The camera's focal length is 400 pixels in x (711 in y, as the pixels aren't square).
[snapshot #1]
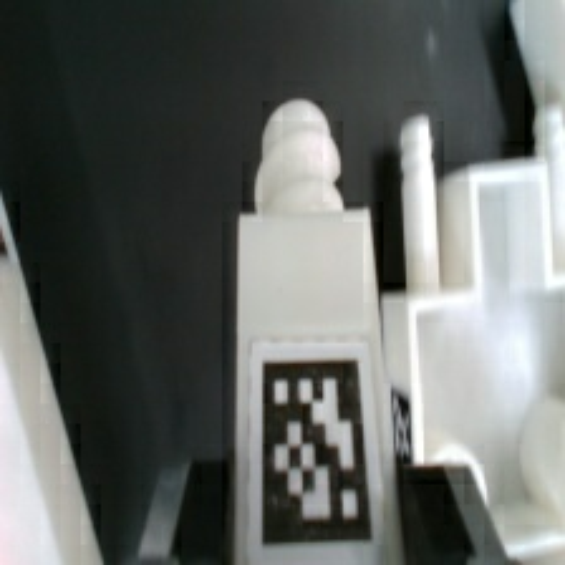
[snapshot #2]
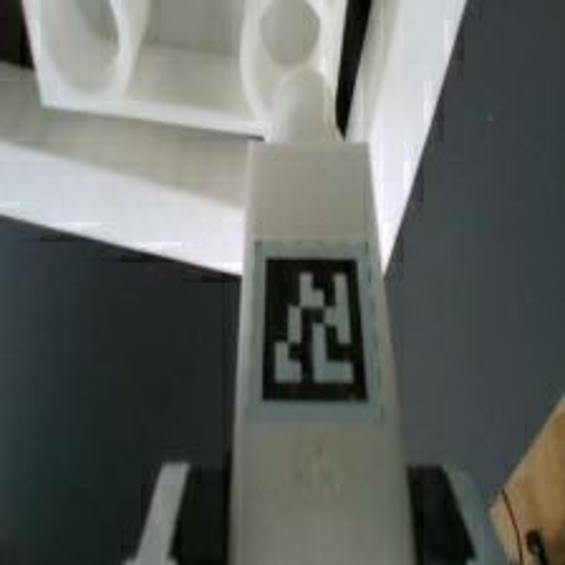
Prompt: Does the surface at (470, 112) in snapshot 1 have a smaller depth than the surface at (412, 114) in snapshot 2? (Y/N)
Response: N

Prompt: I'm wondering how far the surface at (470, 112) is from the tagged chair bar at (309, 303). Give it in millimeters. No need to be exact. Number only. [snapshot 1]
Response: 164

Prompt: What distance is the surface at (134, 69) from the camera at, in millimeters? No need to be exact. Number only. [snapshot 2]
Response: 146

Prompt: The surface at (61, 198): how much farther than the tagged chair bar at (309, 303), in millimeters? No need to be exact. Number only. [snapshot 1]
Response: 100

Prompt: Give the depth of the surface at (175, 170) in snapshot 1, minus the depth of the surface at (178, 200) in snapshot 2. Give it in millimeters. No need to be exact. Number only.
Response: 32

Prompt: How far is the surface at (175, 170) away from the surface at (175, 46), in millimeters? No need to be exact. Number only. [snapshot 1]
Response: 32

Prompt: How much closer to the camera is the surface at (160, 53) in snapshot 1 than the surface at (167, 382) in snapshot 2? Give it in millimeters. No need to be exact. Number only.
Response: 55

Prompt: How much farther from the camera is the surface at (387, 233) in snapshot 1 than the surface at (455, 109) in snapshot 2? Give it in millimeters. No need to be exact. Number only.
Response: 29

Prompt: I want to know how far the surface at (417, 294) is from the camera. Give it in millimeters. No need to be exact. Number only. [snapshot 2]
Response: 212

